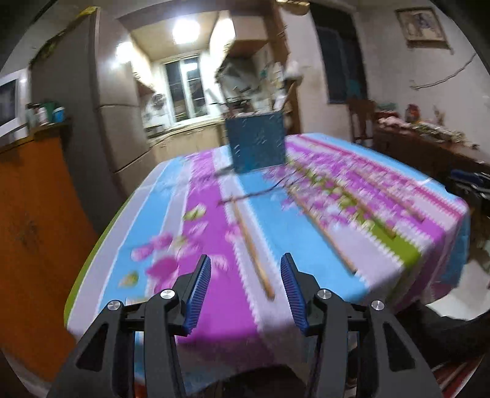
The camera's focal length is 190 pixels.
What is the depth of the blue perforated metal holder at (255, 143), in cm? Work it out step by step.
Physical span ≈ 14.2 cm
Opposite edges: (228, 144), (285, 138)
Span in the image = sqrt((285 - 228)^2 + (144 - 138)^2) = 57 px
Distance = focal length * physical span / span in the image = 190 * 14.2 / 57 = 47.3 cm
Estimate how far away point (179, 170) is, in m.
0.610
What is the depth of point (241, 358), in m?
0.129
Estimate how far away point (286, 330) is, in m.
0.140
